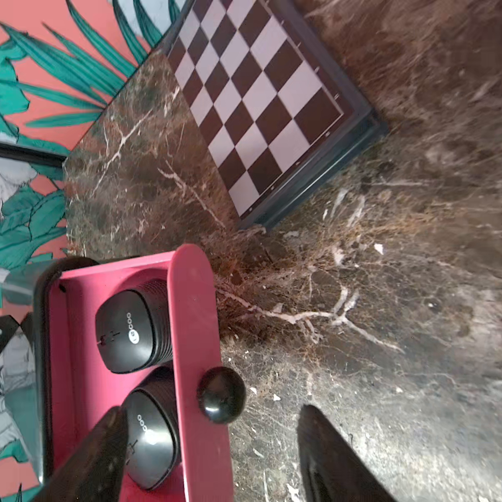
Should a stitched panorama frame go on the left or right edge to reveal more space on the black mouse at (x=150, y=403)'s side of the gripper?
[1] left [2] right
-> [1]
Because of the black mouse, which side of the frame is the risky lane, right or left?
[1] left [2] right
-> [1]
